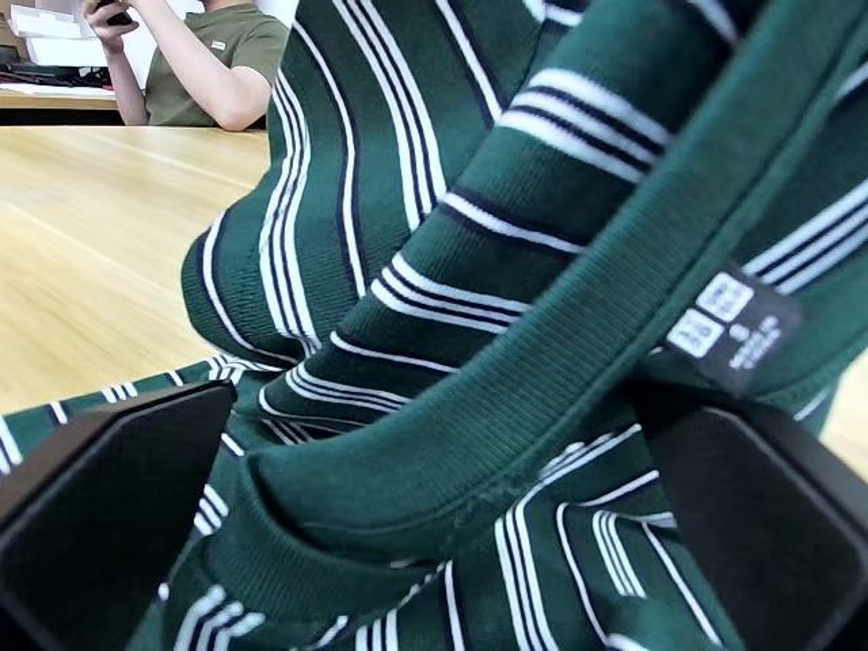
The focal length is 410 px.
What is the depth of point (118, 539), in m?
0.060
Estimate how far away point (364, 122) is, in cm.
10.2
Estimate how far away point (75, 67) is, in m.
1.004
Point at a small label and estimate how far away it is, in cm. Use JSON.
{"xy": [739, 322], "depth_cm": 7.2}
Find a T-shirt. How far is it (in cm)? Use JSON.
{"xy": [246, 37], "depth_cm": 84.1}
